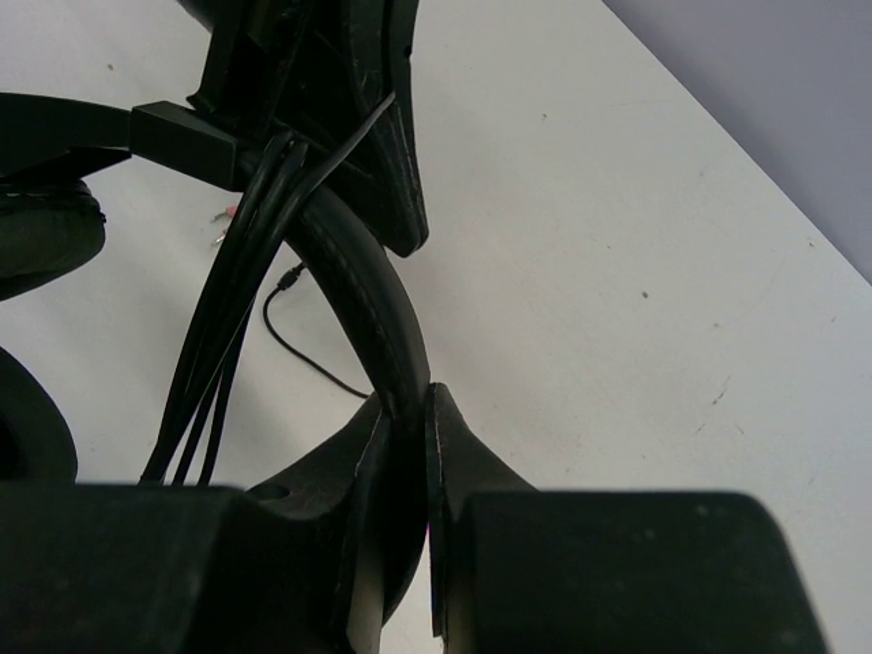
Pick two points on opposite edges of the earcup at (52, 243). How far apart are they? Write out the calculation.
Physical span ≈ 2.4 cm
Opposite edges: (52, 185), (52, 279)
Apparent span = 279 - 185 = 94 px
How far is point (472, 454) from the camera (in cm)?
10.0
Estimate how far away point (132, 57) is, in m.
0.486
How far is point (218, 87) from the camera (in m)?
0.204
